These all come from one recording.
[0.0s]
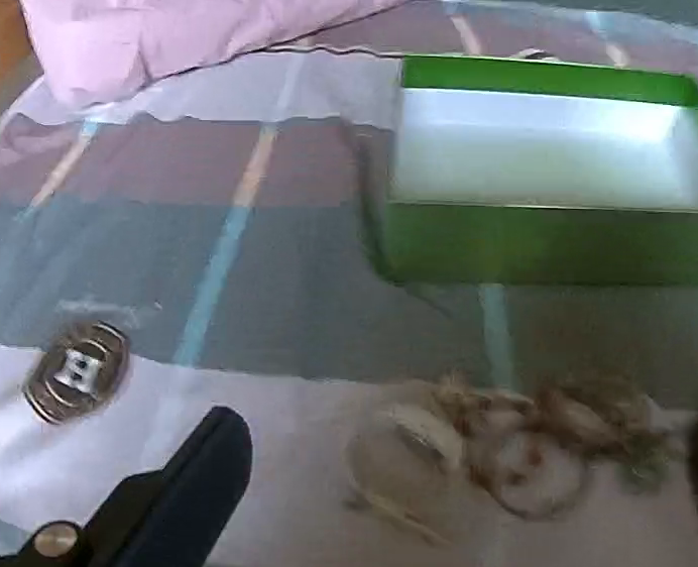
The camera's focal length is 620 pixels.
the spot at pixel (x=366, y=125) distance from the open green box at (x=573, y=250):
250mm
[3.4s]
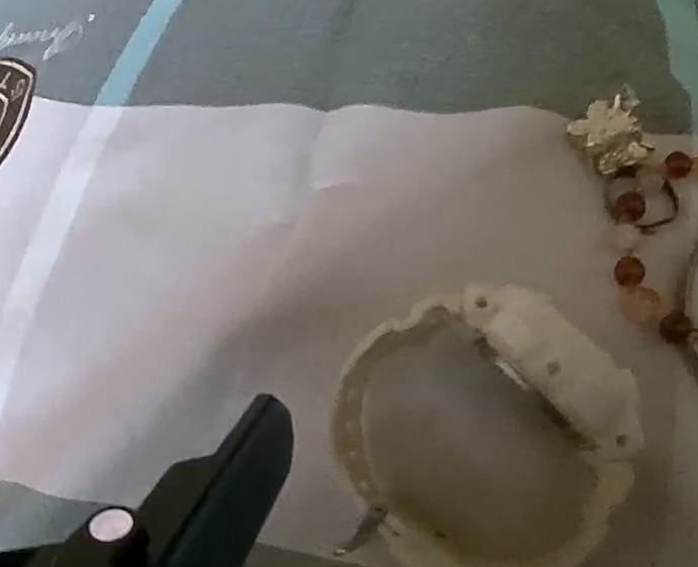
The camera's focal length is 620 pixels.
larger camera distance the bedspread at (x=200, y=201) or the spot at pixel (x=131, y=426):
the bedspread at (x=200, y=201)
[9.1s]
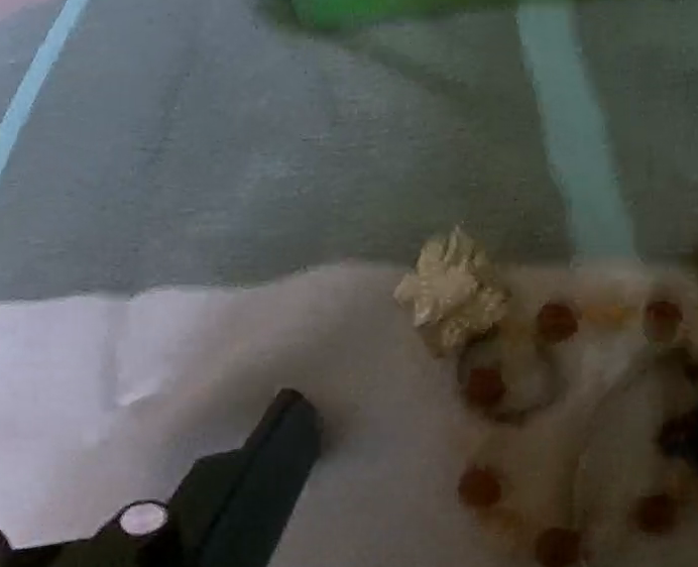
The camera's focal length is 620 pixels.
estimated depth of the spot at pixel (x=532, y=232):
130mm
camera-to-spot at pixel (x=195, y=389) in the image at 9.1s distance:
137mm
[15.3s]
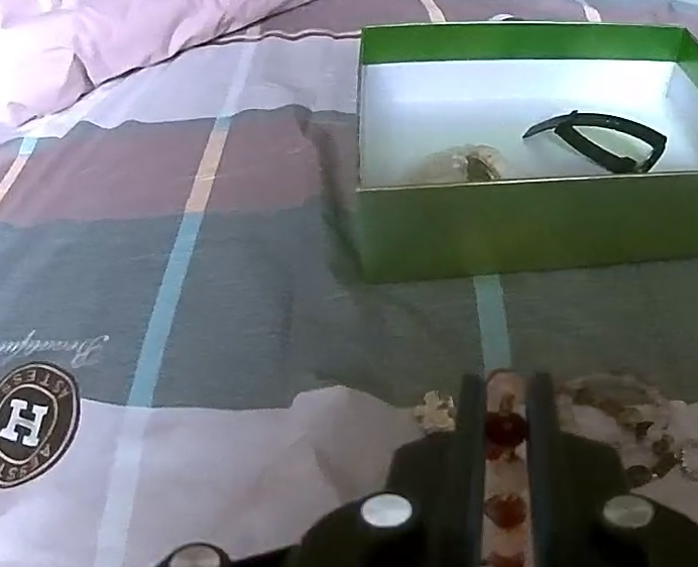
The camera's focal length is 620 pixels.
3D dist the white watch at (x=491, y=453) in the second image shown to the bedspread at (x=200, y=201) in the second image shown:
108mm
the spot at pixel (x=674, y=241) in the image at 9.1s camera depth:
120mm
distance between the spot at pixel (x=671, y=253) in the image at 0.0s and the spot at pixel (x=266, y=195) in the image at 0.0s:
314mm
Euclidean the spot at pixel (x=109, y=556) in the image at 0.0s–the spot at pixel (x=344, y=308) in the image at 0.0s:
341mm
